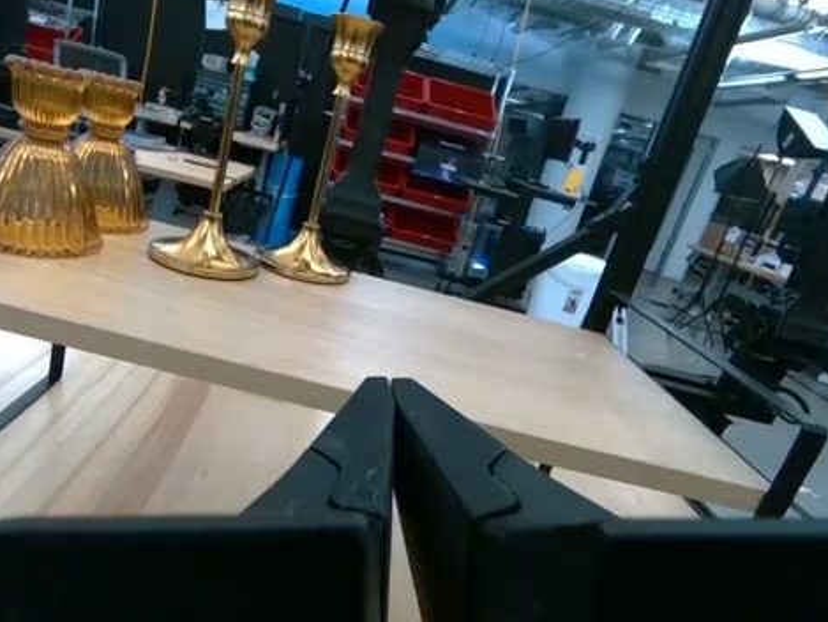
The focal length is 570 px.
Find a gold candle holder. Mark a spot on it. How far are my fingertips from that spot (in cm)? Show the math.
Where the fingertips would meet: at (393, 409), depth ≈ 11.0 cm
Gold candle holder: at (30, 216), depth ≈ 28.8 cm
Forward = object depth − fingertip depth = 28.8 − 11.0 = 17.8 cm
Right of the fingertips ≈ -16.7 cm
Down from the fingertips ≈ -6.6 cm
Total distance = √(forward² + right² + down²) = √(17.8² + (-16.7)² + (-6.6)²) = 25.3 cm
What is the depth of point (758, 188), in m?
4.368
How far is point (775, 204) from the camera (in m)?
4.293
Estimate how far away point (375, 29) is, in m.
0.332
